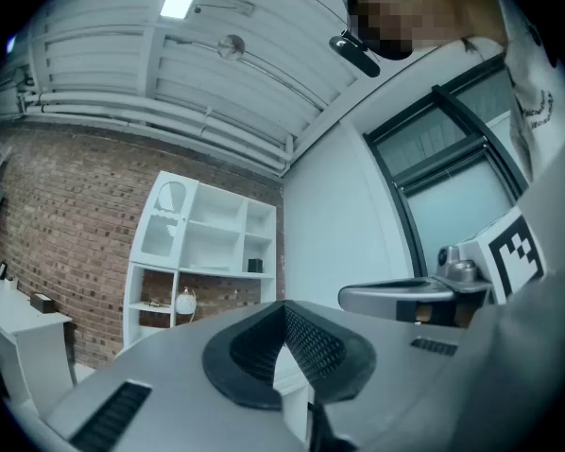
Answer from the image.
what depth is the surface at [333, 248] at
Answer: 42.9 inches, roughly.
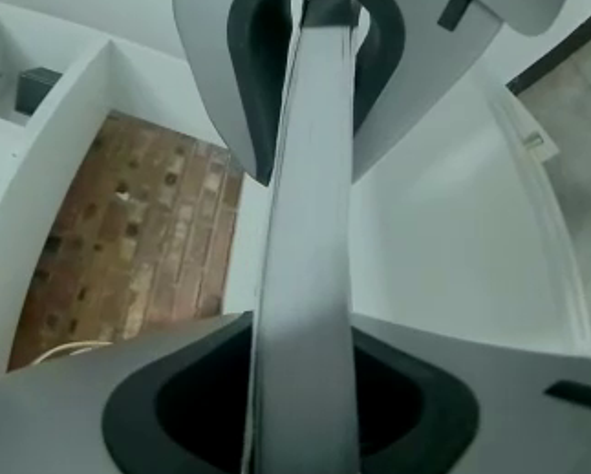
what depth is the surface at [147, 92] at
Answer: 21.7 inches, roughly.
